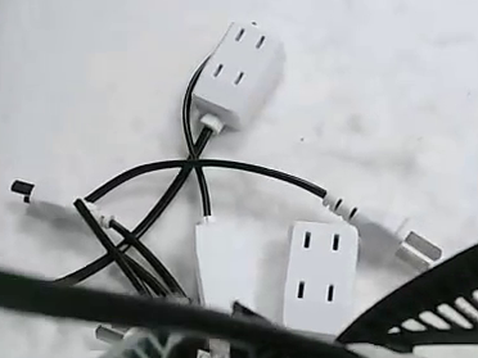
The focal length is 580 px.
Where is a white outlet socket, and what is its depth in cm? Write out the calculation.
Pixel: (320, 277)
Edges: (285, 274), (354, 280)
Span in the image = sqrt((354 - 285)^2 + (280 - 274)^2) = 69 px
Actual span: about 2.9 cm
Depth = focal length * actual span / span in the image = 580 * 2.9 / 69 = 24.4 cm
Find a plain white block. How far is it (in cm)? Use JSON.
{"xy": [228, 261], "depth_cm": 25.7}
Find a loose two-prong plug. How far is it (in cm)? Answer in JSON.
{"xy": [405, 243], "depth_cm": 25.5}
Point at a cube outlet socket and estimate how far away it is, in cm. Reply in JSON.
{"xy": [235, 75], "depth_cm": 28.3}
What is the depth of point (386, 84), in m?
0.288
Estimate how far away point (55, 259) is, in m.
0.285
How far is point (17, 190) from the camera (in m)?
0.284
